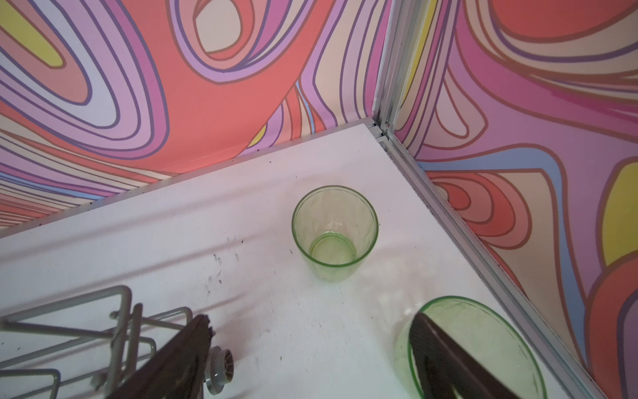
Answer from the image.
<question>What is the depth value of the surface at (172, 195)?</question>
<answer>The camera is 0.370 m from the surface at (172, 195).</answer>
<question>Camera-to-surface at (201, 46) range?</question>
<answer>Maybe 0.294 m.</answer>
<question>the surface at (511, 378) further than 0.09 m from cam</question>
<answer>yep</answer>
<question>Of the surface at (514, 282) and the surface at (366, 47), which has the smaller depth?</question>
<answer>Going with the surface at (514, 282).</answer>
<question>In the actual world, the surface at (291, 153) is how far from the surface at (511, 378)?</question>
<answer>About 0.356 m apart.</answer>
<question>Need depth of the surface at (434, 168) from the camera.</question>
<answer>It's about 0.390 m away.</answer>
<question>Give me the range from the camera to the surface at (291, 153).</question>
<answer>It's roughly 0.399 m from the lens.</answer>
